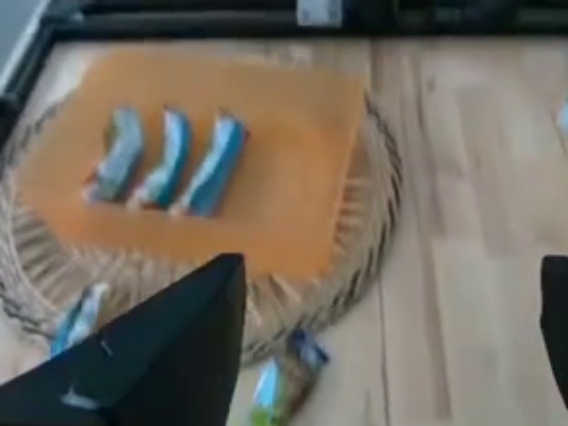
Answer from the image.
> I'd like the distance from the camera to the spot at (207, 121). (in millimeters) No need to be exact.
about 605 millimetres
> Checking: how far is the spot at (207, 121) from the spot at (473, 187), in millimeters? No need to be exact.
about 257 millimetres
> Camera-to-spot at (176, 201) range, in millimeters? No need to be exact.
about 541 millimetres
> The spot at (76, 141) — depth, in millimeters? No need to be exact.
about 571 millimetres
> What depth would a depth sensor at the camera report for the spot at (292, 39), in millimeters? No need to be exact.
about 711 millimetres
